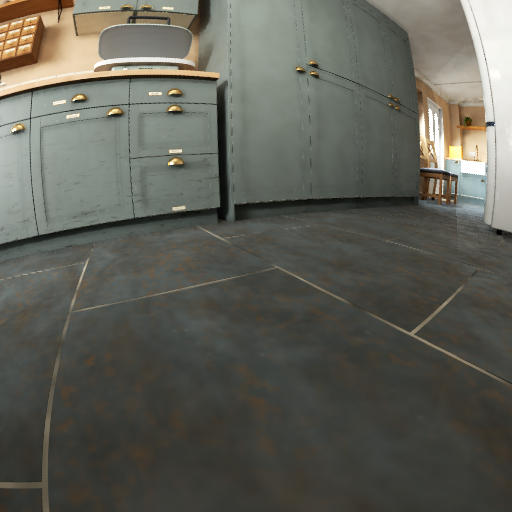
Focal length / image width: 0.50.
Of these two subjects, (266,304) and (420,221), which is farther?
(420,221)

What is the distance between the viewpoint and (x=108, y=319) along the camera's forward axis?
48.7 centimetres

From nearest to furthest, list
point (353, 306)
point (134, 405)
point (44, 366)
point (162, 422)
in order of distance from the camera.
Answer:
point (162, 422) < point (134, 405) < point (44, 366) < point (353, 306)

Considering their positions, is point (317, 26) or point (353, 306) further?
point (317, 26)

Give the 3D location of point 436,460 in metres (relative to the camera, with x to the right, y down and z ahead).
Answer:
(0.199, 0.226, 0.169)

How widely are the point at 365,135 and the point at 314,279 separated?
184.5 cm

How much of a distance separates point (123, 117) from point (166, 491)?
56.44 inches

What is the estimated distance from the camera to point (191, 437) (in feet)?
0.788

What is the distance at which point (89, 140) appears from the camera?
101.8cm

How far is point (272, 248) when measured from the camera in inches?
38.72

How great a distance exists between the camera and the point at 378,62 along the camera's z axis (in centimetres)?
182.7

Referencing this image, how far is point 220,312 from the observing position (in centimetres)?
52.9

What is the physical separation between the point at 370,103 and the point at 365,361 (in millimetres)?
2338

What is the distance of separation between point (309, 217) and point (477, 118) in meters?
5.621

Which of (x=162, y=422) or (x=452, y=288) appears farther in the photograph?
(x=452, y=288)

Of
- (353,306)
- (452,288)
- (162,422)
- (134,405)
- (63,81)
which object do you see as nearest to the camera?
(162,422)

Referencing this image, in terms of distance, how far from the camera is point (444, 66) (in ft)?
8.250

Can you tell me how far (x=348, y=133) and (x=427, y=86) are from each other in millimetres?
3670

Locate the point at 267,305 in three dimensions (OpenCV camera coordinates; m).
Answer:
(0.025, 0.108, 0.555)

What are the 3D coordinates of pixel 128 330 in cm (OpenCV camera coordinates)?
(-25.3, 14.8, 45.3)

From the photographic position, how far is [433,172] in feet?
9.774

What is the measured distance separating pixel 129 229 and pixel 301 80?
4.923 feet

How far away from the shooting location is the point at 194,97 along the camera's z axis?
1.218 m
